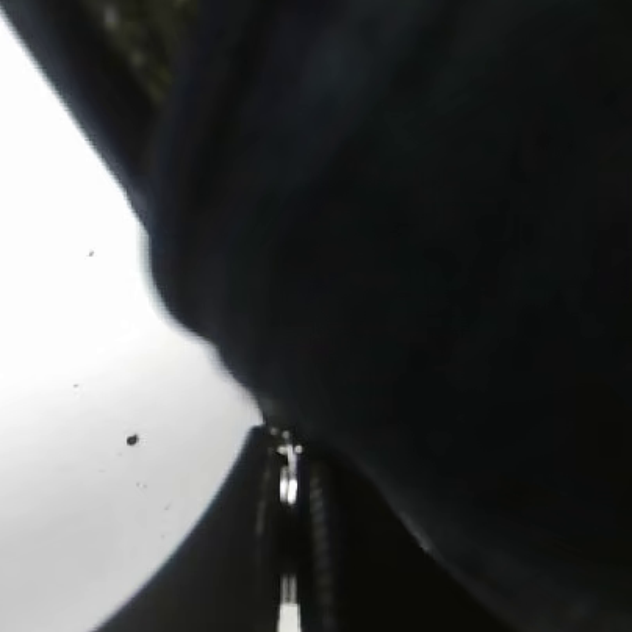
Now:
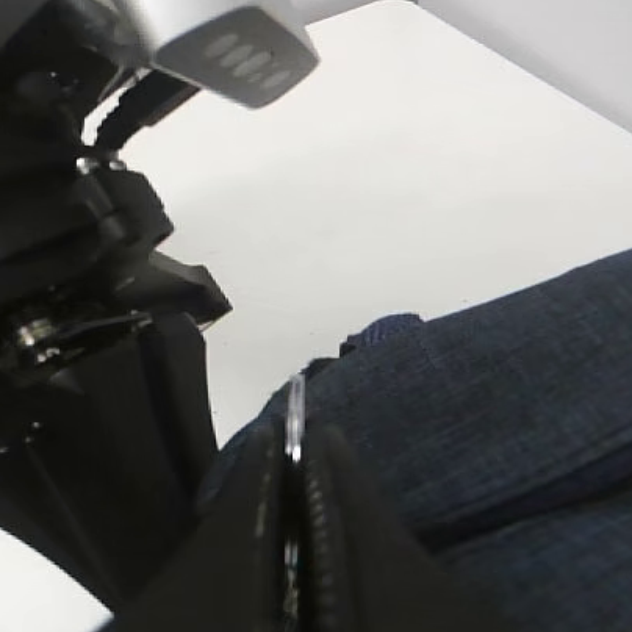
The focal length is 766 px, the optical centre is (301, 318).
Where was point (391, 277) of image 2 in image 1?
out of view
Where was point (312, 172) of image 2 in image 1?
out of view
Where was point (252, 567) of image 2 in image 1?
on the gripper
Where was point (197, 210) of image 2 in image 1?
out of view
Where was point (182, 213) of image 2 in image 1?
out of view
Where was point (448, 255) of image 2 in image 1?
out of view
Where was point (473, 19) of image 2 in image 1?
out of view
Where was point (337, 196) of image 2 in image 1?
out of view
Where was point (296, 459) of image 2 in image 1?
on the gripper
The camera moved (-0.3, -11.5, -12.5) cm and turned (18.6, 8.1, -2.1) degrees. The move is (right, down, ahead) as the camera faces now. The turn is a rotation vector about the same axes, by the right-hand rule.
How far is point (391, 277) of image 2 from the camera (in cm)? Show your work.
In image 1: out of view, so can't triangulate
Depth: about 51.8 cm
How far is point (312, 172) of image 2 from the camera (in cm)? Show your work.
In image 1: out of view, so can't triangulate
Depth: about 61.6 cm
